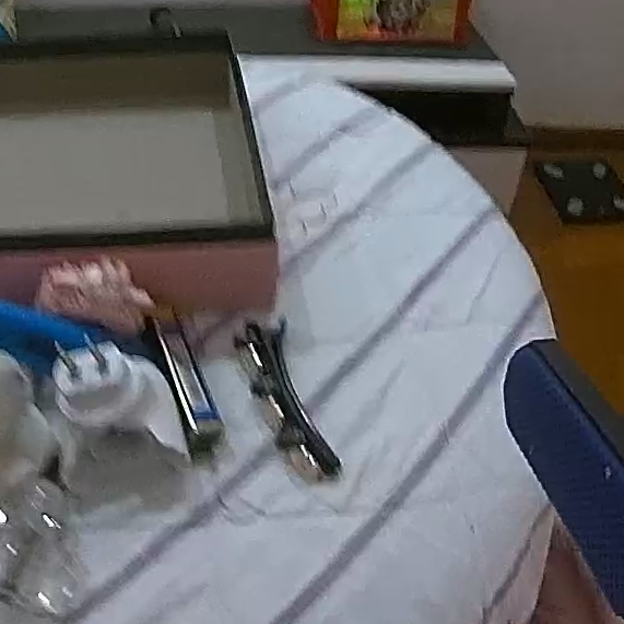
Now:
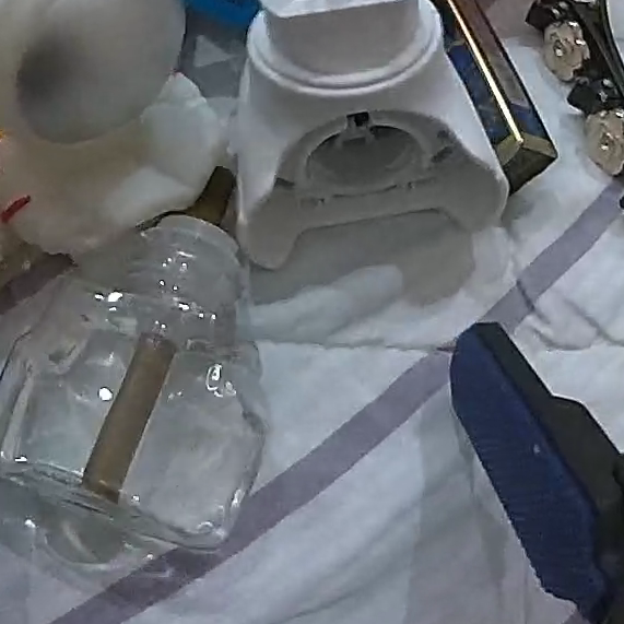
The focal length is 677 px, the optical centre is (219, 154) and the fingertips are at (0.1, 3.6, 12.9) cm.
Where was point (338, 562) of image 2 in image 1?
[130, 619]
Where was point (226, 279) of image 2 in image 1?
[60, 503]
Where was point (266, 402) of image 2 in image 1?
[83, 558]
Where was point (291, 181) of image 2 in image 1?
[89, 453]
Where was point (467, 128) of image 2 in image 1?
[165, 429]
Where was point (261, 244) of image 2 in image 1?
[76, 485]
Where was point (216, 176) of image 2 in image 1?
[51, 456]
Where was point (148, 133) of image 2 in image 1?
[18, 440]
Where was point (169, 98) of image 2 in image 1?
[25, 424]
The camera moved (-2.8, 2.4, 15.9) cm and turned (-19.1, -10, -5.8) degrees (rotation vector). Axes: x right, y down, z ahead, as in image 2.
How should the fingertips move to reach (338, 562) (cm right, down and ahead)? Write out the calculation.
Match in image 1: (130, 619)
Lens distortion: too large to triangulate
Estimated depth ≈ 10.1 cm
Right of the camera ≈ 2.1 cm
Down from the camera ≈ 7.1 cm
Offset = (right, down, depth) - fingertips = (2.1, 7.1, 10.1) - (0.1, 3.6, 12.9) = (2.0, 3.5, -2.8) cm
Would closing now pinch that exact spot? no
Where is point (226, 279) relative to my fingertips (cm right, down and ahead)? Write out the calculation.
Match in image 1: (60, 503)
Lens distortion: too large to triangulate
Estimated depth ≈ 12.7 cm
Right of the camera = (x - centre x) · depth / focal length = (226 - 219) · 12.7 / 677 = 0.1 cm
Down from the camera = (y - centre y) · depth / focal length = (279 - 154) · 12.7 / 677 = 2.3 cm
Offset = (right, down, depth) - fingertips = (0.1, 2.3, 12.7) - (0.1, 3.6, 12.9) = (0.0, -1.3, -0.2) cm
Would closing now pinch that exact spot? maybe
